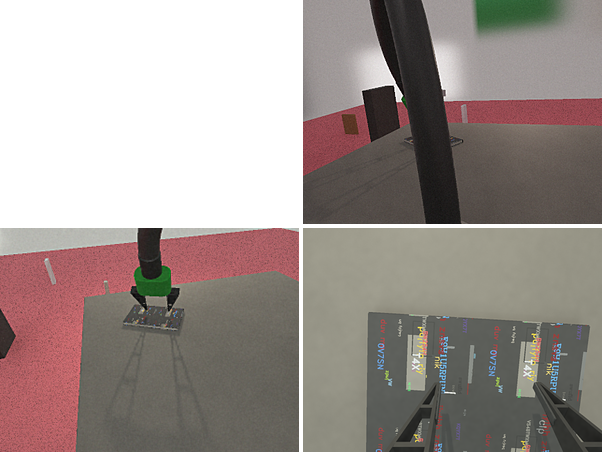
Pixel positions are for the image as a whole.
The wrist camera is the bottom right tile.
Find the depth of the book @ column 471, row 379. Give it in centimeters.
13.4 cm

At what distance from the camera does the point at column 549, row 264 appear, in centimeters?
13.3 cm

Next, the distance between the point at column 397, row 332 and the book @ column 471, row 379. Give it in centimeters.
7.1 cm

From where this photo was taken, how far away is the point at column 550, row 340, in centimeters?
12.9 cm

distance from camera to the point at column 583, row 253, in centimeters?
13.2 cm

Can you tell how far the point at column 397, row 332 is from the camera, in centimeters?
13.3 cm

